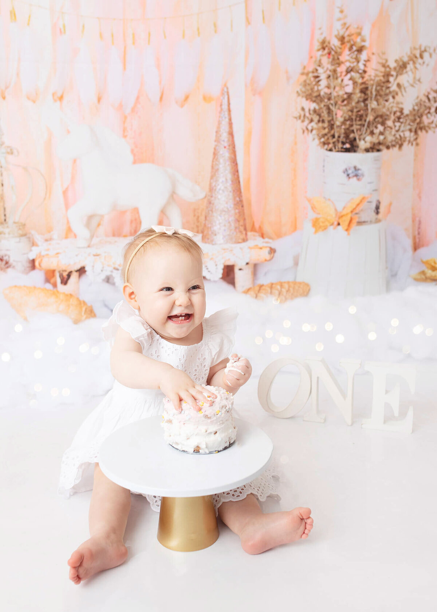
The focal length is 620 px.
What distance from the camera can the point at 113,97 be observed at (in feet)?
8.63

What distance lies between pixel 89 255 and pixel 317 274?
99cm

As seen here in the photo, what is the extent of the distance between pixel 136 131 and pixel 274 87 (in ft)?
2.04

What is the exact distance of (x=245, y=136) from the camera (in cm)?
269

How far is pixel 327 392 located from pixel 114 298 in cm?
106

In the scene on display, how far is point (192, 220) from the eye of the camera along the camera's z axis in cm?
274

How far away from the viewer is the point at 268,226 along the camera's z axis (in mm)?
2787

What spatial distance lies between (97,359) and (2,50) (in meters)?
1.34

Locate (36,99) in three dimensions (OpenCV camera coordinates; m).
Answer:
(-0.77, -0.87, 2.60)

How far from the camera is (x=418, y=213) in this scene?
2.76 m

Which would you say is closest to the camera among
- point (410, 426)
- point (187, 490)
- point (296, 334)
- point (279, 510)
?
point (187, 490)

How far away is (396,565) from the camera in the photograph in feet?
4.12

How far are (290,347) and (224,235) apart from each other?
564mm

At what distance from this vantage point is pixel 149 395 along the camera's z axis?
1498mm

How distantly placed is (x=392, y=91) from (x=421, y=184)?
43 cm

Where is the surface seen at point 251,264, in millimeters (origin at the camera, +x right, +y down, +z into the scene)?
(147, -181, 2729)

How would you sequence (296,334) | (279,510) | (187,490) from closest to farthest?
(187,490) → (279,510) → (296,334)

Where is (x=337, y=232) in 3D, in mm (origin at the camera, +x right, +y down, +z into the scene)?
(500, -306, 2588)

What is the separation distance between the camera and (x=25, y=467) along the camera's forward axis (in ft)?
5.43

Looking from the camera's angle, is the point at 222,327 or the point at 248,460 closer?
the point at 248,460

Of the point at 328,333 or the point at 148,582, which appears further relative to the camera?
the point at 328,333

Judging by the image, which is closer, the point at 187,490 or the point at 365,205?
the point at 187,490

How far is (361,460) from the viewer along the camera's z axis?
1.70 m
